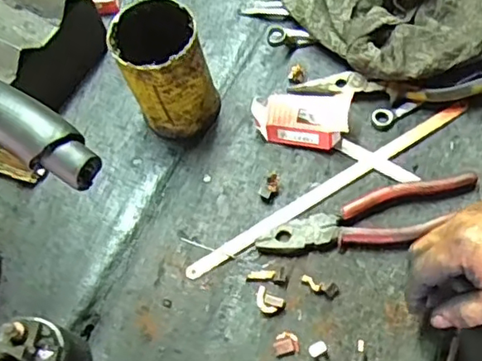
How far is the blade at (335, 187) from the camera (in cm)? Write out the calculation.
Endpoints: (186, 277), (461, 105)
True size: about 29.7 cm
Size in the image = sqrt((461 - 186)^2 + (277 - 105)^2) = 324 px
Focal length: about 590 px
Distance from the camera = focal length * true size / size in the image = 590 * 29.7 / 324 = 54.1 cm
